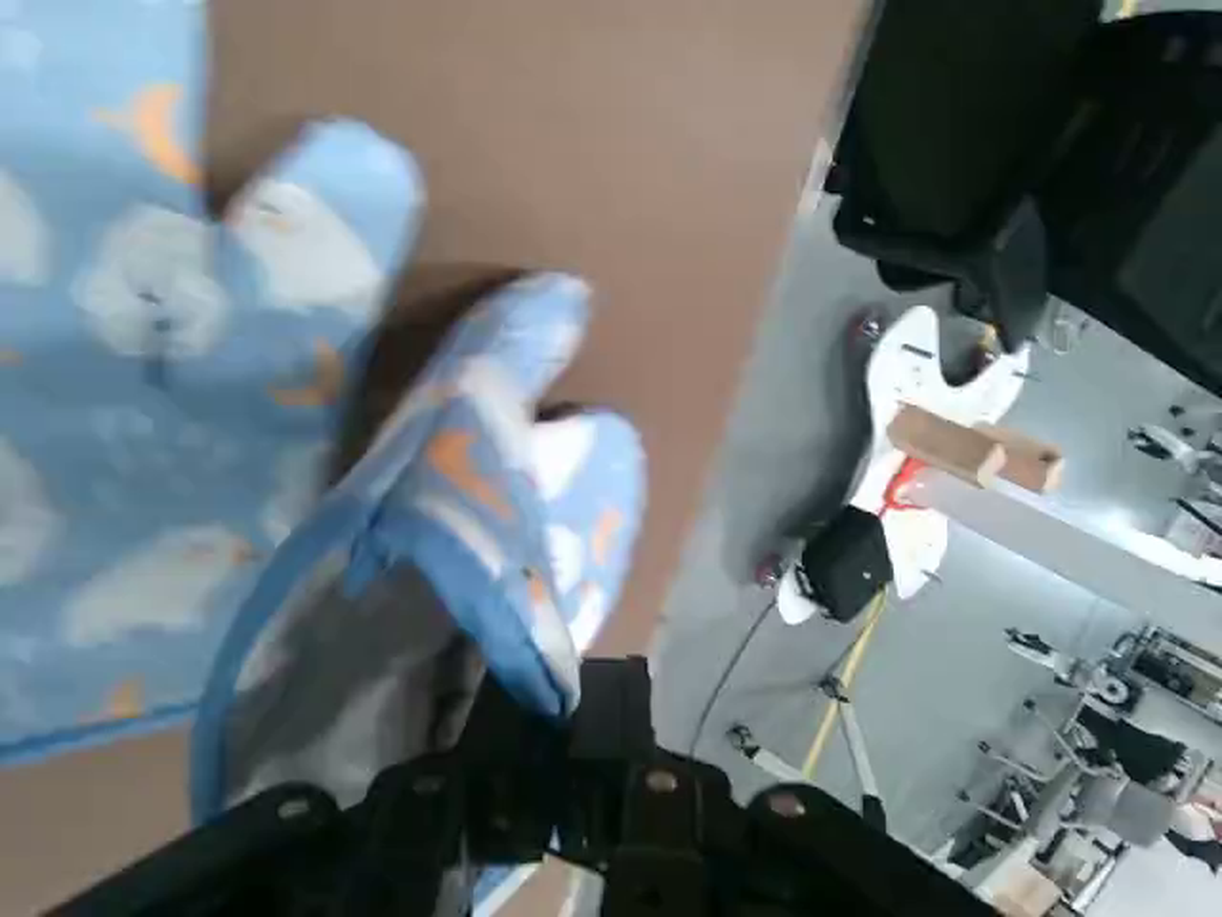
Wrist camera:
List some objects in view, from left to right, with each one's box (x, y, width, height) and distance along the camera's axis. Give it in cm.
blue oven mitt: [0, 0, 424, 762], 21.8 cm
black box: [796, 506, 98, 117], 179.9 cm
black office chair: [827, 0, 395, 394], 106.2 cm
wooden block: [888, 405, 118, 82], 169.7 cm
wooden block: [976, 424, 89, 71], 191.9 cm

